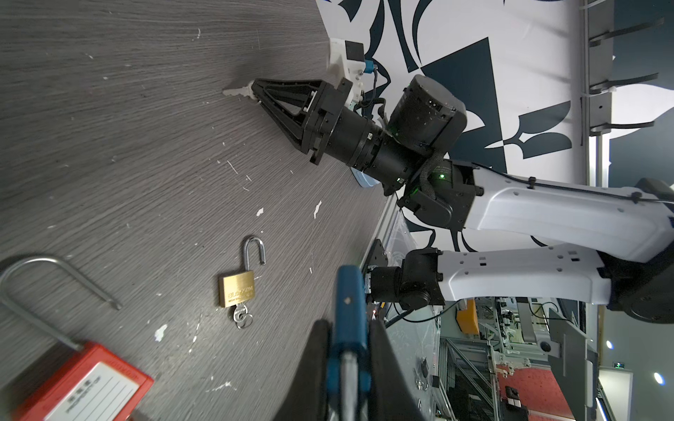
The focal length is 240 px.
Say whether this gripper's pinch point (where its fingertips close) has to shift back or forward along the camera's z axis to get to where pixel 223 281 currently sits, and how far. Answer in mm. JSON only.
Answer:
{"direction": "forward", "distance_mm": 131}

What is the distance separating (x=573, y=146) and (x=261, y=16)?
0.648 meters

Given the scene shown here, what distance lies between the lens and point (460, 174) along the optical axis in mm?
279

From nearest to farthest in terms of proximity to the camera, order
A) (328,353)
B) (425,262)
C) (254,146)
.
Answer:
(328,353)
(254,146)
(425,262)

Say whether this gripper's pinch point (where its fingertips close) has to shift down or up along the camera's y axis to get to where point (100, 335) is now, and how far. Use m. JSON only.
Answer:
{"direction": "down", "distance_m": 0.033}

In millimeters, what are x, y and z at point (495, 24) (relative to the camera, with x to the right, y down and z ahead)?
(291, -320, 456)

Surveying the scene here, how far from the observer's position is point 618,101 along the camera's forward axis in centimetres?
43.9

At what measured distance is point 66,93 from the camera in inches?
6.35

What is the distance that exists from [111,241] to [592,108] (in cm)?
71.5

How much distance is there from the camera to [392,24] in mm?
514

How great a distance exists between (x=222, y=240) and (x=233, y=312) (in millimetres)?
68

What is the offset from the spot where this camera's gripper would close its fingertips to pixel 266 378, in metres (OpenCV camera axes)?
(-0.086, 0.129, 0.162)

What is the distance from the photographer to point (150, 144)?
0.651 ft

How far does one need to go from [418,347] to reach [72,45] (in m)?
0.799

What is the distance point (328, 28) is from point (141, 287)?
0.598 m

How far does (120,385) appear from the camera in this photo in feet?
0.485

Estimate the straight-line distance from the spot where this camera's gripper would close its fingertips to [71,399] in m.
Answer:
0.164

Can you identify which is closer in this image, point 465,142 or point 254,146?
point 254,146

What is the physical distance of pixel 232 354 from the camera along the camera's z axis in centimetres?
23.0

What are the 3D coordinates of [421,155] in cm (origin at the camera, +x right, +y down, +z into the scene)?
(8.7, -4.9, 27.1)

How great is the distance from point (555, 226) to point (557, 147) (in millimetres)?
376

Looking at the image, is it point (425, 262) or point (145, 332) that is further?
point (425, 262)

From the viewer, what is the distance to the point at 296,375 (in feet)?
0.208

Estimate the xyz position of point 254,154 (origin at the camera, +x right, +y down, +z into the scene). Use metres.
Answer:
(-0.112, -0.055, 0.291)

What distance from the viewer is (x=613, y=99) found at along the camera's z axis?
1.440 feet

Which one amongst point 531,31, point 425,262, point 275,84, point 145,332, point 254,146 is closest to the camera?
point 145,332

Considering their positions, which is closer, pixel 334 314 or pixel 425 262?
pixel 334 314
